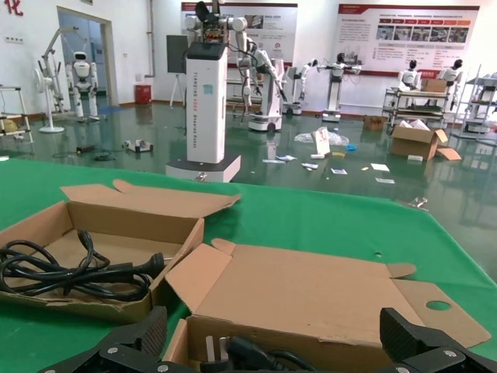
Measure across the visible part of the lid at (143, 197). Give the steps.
Actual span ≈ 31.0 cm
Opposite edges: (61, 187), (225, 208)
Apparent span = √((225 − 61)² + (208 − 187)²) = 165 px
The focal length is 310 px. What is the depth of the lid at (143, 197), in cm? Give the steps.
Depth = focal length × actual span ÷ apparent span = 310 × 31.0 ÷ 165 = 58.2 cm
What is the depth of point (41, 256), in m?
0.452
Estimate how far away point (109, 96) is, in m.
6.509
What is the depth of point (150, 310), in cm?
32.8
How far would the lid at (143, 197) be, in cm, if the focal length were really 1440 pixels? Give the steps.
Depth = focal length × actual span ÷ apparent span = 1440 × 31.0 ÷ 165 = 270.5 cm
